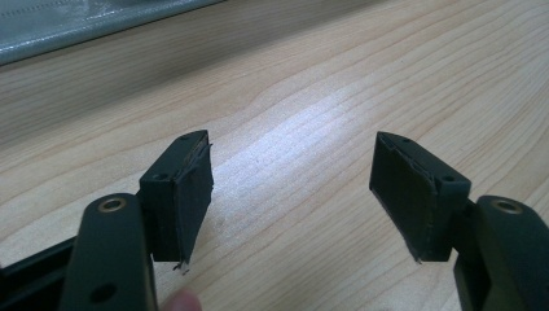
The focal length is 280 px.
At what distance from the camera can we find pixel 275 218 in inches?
5.30

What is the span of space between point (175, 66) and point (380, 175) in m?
0.12

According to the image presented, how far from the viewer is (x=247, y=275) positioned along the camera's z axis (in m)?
0.12

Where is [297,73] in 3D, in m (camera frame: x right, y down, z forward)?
(0.014, -0.051, 0.173)

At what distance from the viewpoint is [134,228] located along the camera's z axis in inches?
2.47

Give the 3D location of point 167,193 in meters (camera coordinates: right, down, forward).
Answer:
(-0.027, 0.010, 0.072)

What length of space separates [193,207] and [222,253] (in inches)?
1.86

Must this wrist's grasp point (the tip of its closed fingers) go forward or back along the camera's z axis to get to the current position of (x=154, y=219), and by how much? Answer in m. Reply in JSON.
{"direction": "back", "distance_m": 0.034}

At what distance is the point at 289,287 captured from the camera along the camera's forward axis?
124 millimetres

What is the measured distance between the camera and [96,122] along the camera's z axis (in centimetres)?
13.6

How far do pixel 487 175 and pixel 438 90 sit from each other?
0.209ft

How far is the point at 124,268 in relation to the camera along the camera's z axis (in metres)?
0.05

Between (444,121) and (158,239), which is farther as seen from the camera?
(444,121)

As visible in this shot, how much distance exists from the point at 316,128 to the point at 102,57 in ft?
0.40

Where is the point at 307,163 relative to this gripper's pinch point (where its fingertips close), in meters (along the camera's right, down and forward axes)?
(0.013, 0.009, 0.042)

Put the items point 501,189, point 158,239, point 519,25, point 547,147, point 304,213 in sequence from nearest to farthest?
point 158,239 < point 304,213 < point 501,189 < point 547,147 < point 519,25

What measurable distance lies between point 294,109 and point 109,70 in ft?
0.34

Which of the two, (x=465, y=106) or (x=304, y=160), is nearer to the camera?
(x=304, y=160)

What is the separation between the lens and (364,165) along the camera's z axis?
0.16 m

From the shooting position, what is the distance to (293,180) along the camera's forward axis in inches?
5.68

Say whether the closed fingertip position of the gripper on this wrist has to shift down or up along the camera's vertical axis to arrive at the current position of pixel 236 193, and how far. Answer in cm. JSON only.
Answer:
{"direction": "down", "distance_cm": 2.3}

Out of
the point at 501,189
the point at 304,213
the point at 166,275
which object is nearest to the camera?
the point at 166,275

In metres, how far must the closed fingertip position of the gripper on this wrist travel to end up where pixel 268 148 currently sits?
0.04

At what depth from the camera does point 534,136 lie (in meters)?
0.19

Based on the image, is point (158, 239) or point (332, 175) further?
point (332, 175)

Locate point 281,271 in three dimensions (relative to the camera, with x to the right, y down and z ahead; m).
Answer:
(0.003, 0.052, 0.126)

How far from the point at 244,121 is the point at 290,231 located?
0.06 metres
